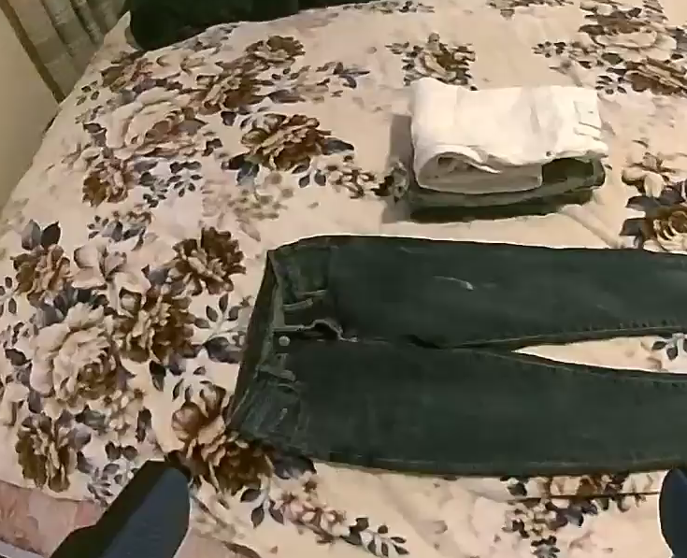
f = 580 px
Say the depth of the surface at [282, 101]. ~109.5 cm.
Camera-to-floral bedspread near [138, 184] range? ~104.3 cm.
What depth does the camera see the surface at [113, 345] at? ~87.0 cm.
What's the distance to the surface at [118, 59] from the camera position? ~129.3 cm.
How long would a straight line from the floral bedspread near [138, 184] to the surface at [364, 504] be? ~71.4 cm.
